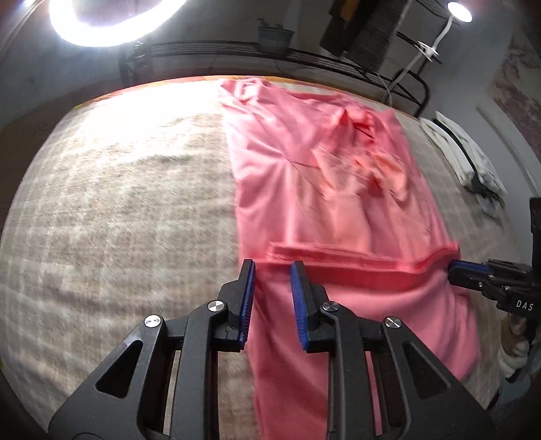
(1) Which sits further from the lens, the spot at (350, 184) or the spot at (332, 92)? Use a full sentence.
Solution: Between the spot at (332, 92) and the spot at (350, 184), the more distant from the lens is the spot at (332, 92).
(2) Can you tell how far the spot at (383, 234) is from the camera? Tell me briefly.
Solution: The spot at (383, 234) is at a depth of 6.6 inches.
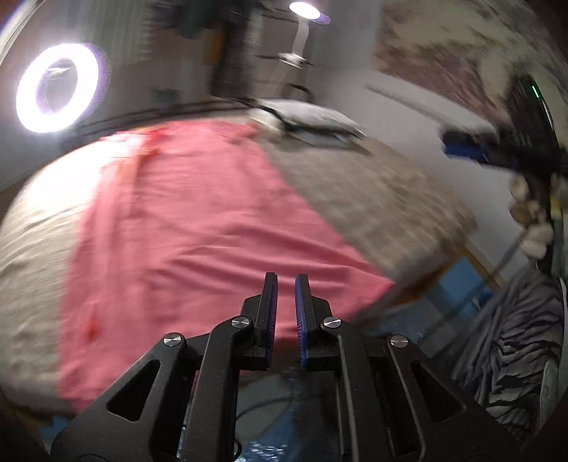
(3) Which sits further from the lens, the spot at (339, 47) or the spot at (247, 62)? Use a full sentence.
Solution: Between the spot at (247, 62) and the spot at (339, 47), the more distant from the lens is the spot at (339, 47).
(4) Can you tell how far the spot at (162, 264) is from the camera? Tell me briefly.
Solution: The spot at (162, 264) is at a depth of 7.6 inches.
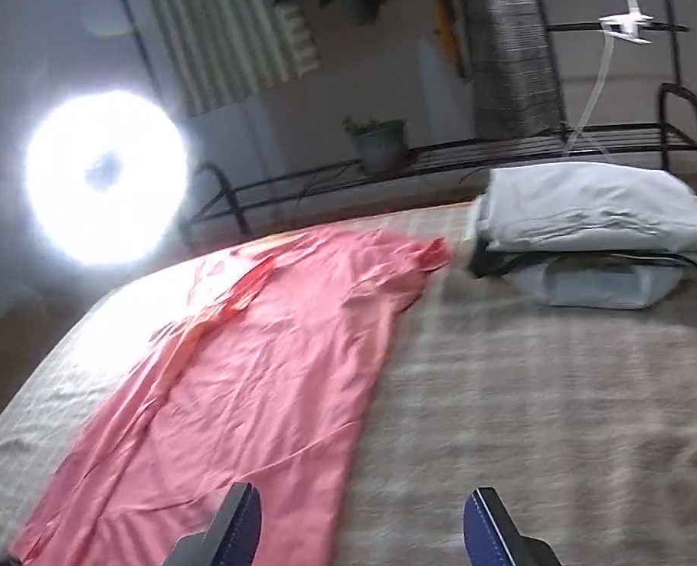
(5) Which sits further from the lens, the spot at (27, 86) or the spot at (663, 96)? Use a full sentence.
Solution: Between the spot at (663, 96) and the spot at (27, 86), the more distant from the lens is the spot at (27, 86).
(6) Can you tell how far the spot at (158, 426) is from the camera? Tell me briefly.
Solution: The spot at (158, 426) is at a depth of 16.3 inches.
